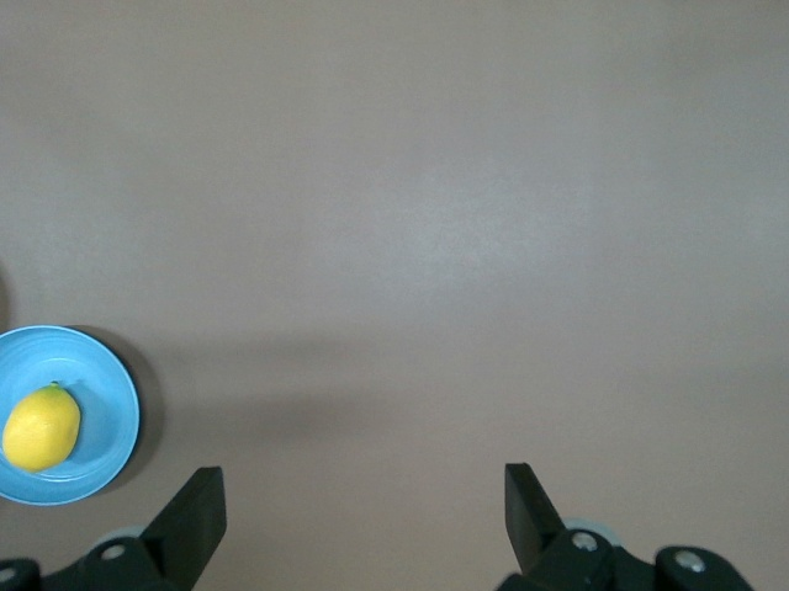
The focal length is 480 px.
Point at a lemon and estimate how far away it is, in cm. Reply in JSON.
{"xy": [42, 427], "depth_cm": 48.2}
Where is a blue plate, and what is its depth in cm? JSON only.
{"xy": [40, 356], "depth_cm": 53.0}
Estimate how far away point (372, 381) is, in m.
0.553
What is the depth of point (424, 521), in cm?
56.2
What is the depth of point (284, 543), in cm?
55.7
